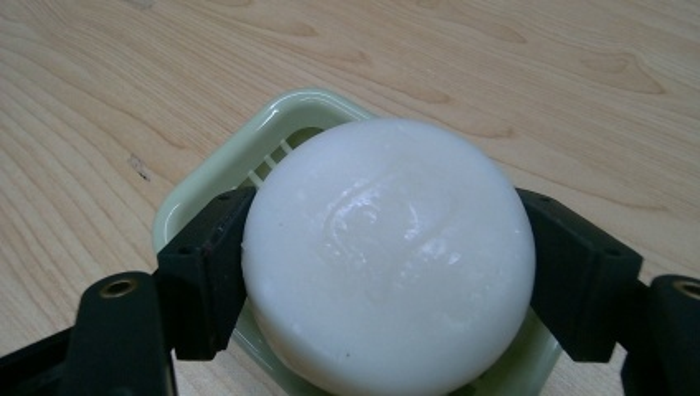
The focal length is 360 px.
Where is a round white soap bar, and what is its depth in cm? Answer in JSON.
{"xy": [390, 246], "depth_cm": 7.0}
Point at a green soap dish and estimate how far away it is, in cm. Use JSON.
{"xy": [307, 111], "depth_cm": 13.7}
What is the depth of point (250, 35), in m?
0.201
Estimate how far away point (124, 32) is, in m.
0.208
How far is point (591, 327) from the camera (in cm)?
6.9
